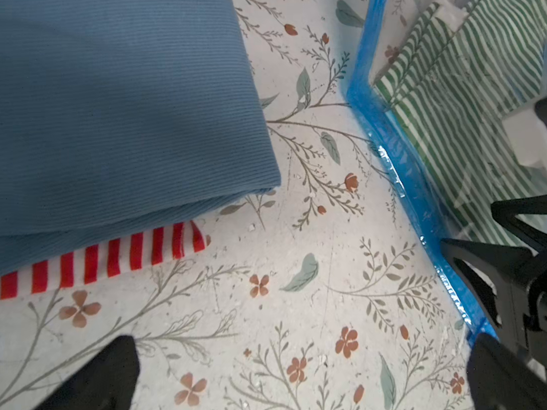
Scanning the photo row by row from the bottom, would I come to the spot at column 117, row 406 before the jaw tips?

Yes.

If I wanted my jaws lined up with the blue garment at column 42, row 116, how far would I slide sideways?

From here, 9.0 centimeters left.

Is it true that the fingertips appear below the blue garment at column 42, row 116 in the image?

Yes.

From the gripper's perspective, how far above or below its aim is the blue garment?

Nudge it 4.8 centimeters up.

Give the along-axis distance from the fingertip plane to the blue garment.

It's 5.0 centimeters.

